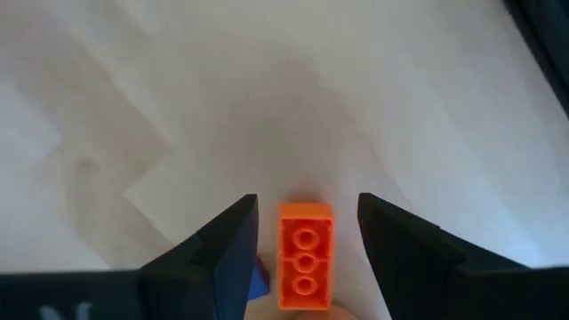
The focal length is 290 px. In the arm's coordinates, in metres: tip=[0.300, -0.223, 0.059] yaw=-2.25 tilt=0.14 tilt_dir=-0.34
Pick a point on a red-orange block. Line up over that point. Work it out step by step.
Red-orange block: pixel (305, 258)
Where the gripper would land: (307, 169)
Error right in the image ~ 0.000 m
Error up in the image ~ -0.044 m
Image right, in the arm's axes = (cos(yaw), sin(yaw)) = (cos(-2.25), sin(-2.25)) = (-0.628, -0.778)
Image up, in the arm's axes = (-sin(yaw), cos(yaw)) = (0.778, -0.628)
Move = error right * image right + error up * image up = 0.000 * (-0.628, -0.778) + (-0.044) * (0.778, -0.628) = (-0.034, 0.028) m
Target = tip + move = (0.300, -0.223) + (-0.034, 0.028) = (0.266, -0.195) m
Length of the move = sqrt((-0.034)**2 + 0.028**2) = 0.044 m
Lined up already (within 0.02 m)? 0.044 >= 0.02, so no
